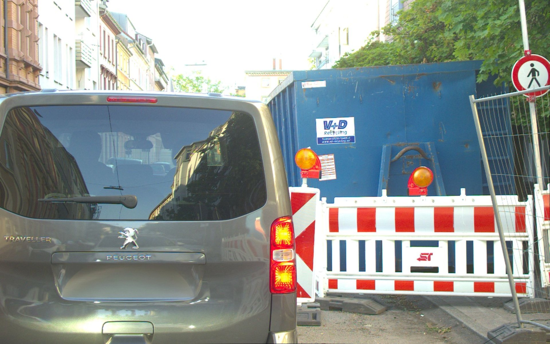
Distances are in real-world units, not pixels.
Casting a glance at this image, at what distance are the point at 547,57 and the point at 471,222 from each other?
287cm

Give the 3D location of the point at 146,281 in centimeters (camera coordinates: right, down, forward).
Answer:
(-65, 57, 501)

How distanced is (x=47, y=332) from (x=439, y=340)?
470 centimetres

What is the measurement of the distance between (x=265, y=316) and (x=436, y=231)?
195 inches

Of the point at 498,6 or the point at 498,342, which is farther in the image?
the point at 498,6

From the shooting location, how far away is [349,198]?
1134 cm

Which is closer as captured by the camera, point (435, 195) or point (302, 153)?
point (435, 195)

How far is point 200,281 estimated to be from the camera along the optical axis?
5.05 metres

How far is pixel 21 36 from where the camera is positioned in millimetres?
32934

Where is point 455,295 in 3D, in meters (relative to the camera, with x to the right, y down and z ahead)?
(1.80, 1.24, 9.66)

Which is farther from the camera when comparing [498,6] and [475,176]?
[475,176]

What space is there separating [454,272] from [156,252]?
753 cm

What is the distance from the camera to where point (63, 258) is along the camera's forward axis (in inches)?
195

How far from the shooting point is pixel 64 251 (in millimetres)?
4947

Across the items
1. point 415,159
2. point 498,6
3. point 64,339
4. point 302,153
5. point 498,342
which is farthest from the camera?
point 302,153

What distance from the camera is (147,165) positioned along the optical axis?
505 cm

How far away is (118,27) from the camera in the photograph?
2573 inches

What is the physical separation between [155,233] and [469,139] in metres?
7.10

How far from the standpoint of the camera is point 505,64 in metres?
11.1

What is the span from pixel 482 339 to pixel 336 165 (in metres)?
3.47

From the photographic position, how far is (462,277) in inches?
448

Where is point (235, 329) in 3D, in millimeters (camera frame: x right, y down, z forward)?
(-194, 823, 5050)

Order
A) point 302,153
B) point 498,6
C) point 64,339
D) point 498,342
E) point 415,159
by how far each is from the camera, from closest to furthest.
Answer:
point 64,339 → point 498,342 → point 498,6 → point 415,159 → point 302,153
